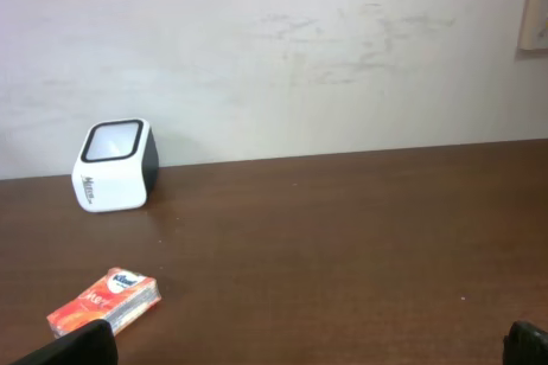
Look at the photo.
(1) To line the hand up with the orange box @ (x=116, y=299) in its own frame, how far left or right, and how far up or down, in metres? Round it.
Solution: You'd move 0.16 metres left and 0.14 metres down.
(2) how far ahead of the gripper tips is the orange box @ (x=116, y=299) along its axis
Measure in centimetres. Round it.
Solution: That'd be 19 centimetres.
